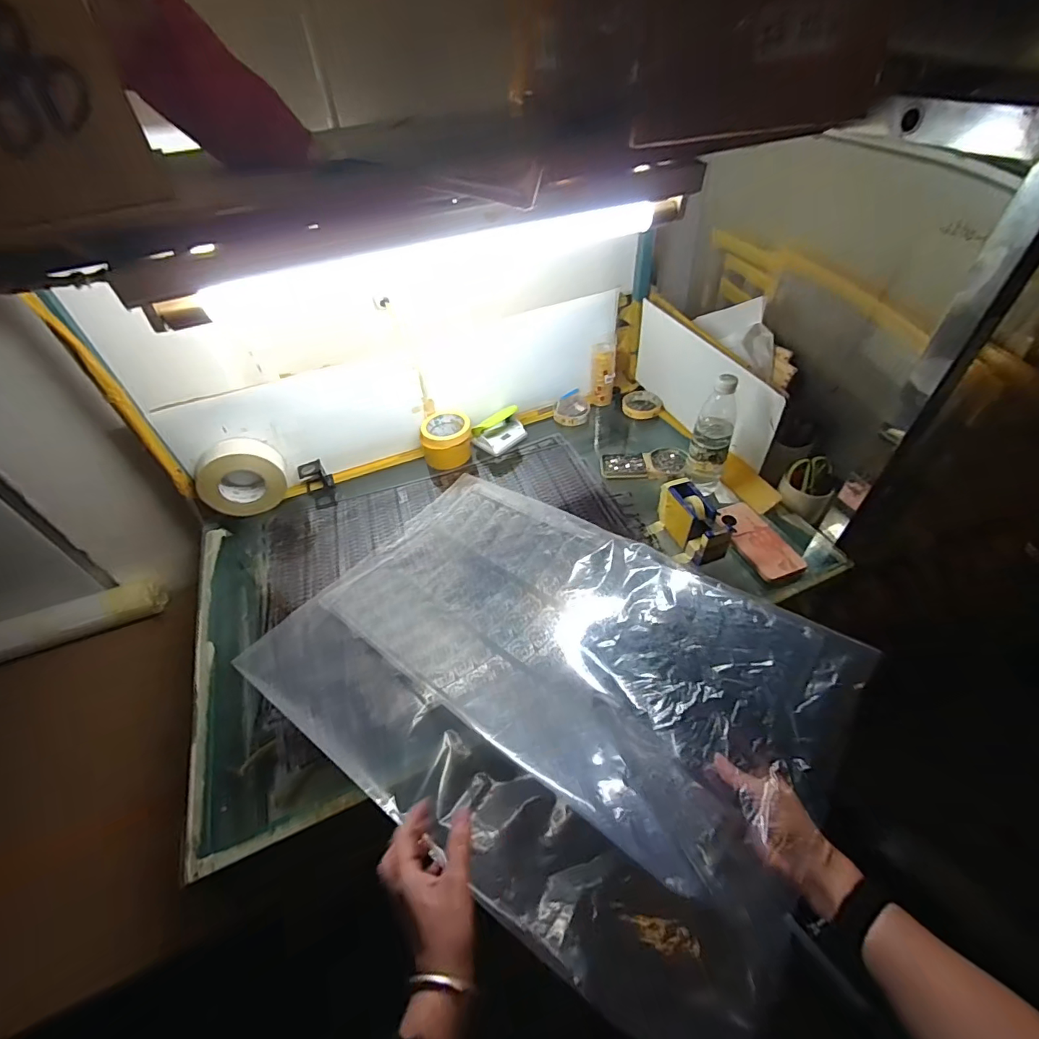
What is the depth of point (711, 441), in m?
0.800
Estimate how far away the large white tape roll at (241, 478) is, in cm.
93.0
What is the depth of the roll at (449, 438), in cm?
99.4
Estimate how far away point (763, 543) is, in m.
0.786
